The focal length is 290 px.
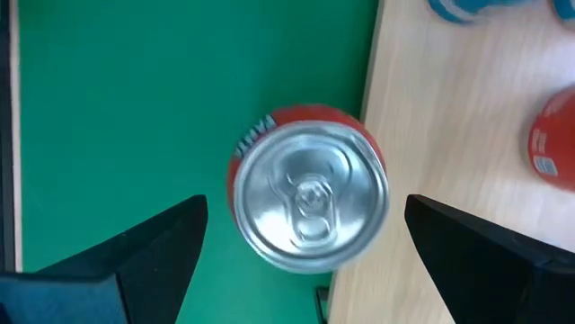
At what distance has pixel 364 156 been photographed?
0.346 feet

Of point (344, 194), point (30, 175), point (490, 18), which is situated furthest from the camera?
point (30, 175)

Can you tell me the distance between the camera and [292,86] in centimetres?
22.0

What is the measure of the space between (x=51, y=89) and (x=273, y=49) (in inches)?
6.56

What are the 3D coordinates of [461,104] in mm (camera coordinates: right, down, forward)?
(108, -36, 180)

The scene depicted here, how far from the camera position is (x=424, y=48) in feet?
0.571

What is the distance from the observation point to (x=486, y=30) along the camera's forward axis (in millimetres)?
174

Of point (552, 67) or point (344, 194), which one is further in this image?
point (552, 67)

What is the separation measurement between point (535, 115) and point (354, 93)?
0.380ft

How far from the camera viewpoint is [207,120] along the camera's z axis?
0.221 metres

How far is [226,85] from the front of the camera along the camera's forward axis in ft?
0.714

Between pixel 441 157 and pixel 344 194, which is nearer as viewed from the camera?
pixel 344 194

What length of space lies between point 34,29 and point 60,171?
0.339 feet

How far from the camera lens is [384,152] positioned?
7.22 inches

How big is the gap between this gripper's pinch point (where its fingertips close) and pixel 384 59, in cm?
11.4

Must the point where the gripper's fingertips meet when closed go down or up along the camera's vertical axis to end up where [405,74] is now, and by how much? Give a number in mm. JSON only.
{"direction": "up", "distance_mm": 72}

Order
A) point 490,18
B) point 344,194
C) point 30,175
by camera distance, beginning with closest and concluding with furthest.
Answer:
point 344,194 → point 490,18 → point 30,175

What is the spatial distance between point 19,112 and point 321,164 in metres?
0.239

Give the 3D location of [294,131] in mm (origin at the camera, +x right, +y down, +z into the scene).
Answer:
(2, -11, 102)

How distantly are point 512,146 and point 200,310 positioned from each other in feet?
0.870

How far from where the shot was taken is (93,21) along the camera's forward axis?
207mm

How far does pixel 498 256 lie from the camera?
6.7 centimetres

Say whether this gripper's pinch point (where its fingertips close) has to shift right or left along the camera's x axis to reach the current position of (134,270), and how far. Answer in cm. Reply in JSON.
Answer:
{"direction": "left", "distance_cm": 4.4}

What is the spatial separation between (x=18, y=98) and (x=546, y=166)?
0.359 metres

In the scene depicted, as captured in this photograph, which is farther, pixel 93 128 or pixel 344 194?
pixel 93 128

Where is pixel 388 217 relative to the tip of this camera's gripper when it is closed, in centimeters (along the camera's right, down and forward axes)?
(5.6, 1.7, 8.2)

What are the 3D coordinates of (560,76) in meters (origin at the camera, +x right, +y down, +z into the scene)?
(0.170, -0.054, 0.181)
